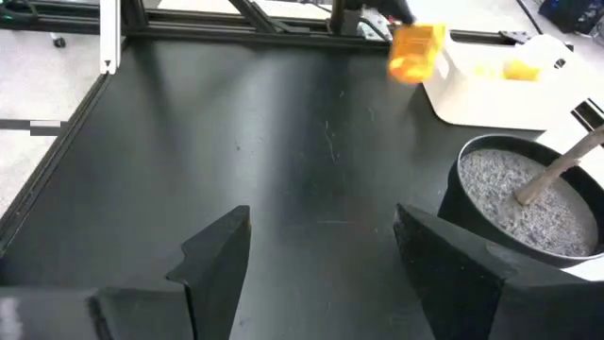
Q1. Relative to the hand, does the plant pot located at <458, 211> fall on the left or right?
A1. right

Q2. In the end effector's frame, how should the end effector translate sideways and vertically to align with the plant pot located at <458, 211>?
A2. right 0.116 meters, then down 0.063 meters

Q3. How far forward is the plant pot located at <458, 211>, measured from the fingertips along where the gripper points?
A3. 0.123 meters

